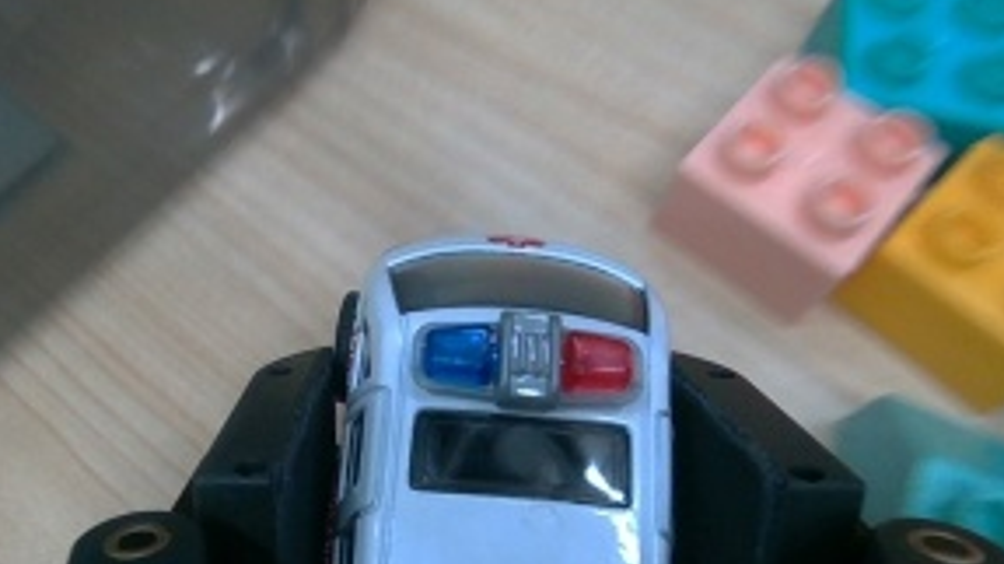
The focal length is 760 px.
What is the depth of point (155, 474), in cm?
12.4
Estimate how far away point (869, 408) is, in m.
0.123
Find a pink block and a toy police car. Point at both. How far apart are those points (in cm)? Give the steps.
Pink block: pixel (802, 176), depth ≈ 12.3 cm
Toy police car: pixel (502, 485), depth ≈ 7.8 cm
Difference across the image ≈ 7.0 cm
Depth difference = 12.3 - 7.8 = 4.5 cm
Distance = √(difference across the image² + depth difference²) = √(7.0² + 4.5²) = 8.3 cm
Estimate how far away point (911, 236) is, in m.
0.119
